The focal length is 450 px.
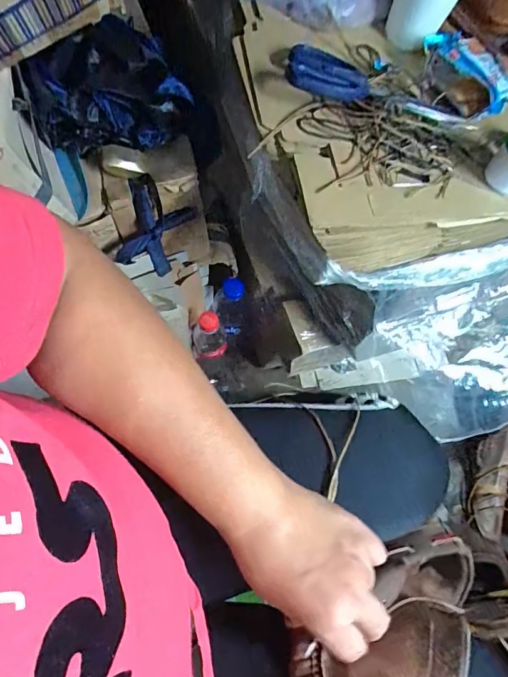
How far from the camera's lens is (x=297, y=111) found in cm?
45.0

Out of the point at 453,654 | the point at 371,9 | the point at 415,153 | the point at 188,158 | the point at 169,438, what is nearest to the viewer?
the point at 169,438

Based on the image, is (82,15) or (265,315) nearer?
(82,15)

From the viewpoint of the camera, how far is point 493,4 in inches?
20.38

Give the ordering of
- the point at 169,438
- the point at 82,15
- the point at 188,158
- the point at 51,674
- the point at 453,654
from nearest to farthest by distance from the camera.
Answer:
the point at 51,674 < the point at 169,438 < the point at 453,654 < the point at 82,15 < the point at 188,158

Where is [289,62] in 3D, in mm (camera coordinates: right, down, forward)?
(30, -257, 452)

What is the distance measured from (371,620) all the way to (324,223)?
0.309m

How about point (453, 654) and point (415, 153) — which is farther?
point (415, 153)

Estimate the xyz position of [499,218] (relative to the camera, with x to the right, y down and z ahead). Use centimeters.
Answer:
(22.2, -10.7, 44.4)

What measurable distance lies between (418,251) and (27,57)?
39.6 cm

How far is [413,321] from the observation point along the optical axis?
488mm

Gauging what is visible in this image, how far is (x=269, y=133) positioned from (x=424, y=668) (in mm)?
458

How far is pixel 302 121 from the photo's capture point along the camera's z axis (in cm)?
44.8

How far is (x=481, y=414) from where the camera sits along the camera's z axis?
50.4cm

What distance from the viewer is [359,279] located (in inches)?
17.02

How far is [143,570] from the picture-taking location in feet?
0.661

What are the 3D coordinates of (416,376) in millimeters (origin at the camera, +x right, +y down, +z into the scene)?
(171, 44, 494)

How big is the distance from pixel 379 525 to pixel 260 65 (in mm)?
449

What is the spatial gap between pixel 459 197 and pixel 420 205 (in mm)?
38

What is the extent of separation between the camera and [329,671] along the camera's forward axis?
0.298 m

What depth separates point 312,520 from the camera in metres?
0.279

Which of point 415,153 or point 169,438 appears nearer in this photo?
point 169,438

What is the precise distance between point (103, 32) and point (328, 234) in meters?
0.284
